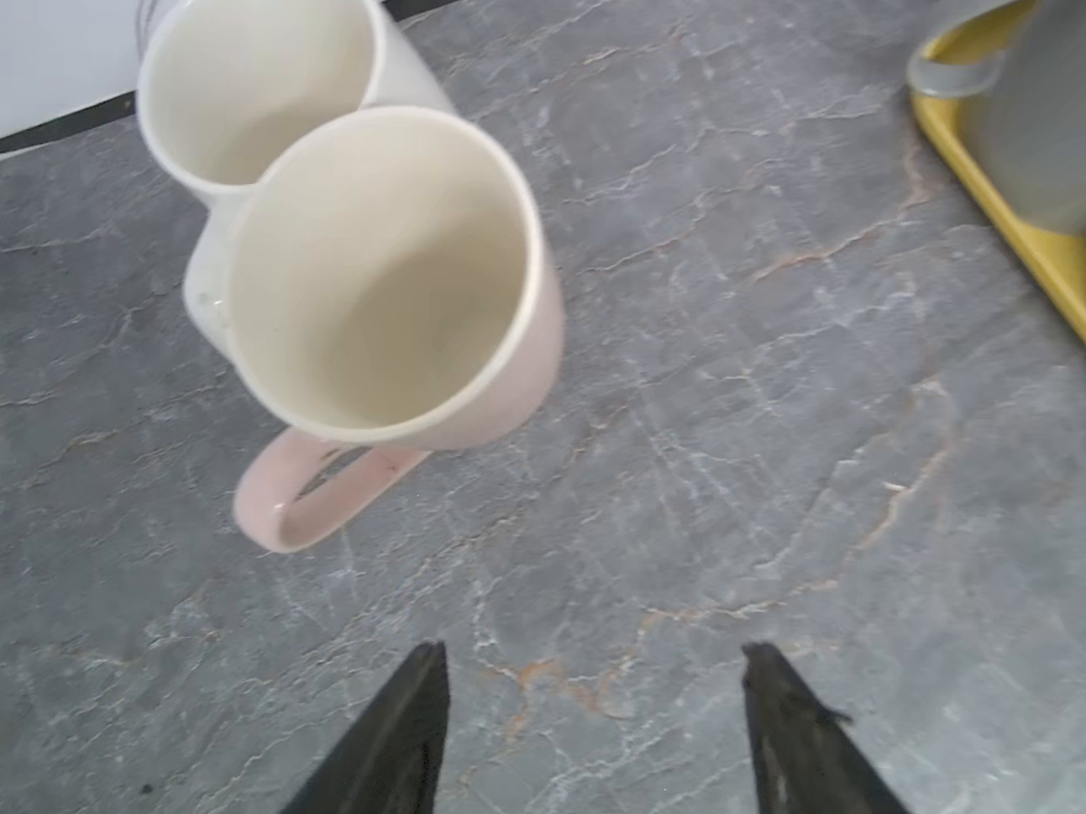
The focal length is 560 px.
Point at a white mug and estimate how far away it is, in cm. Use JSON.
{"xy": [359, 245], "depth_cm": 17.4}
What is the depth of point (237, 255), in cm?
14.3
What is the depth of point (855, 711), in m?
0.198
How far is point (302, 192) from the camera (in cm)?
15.2
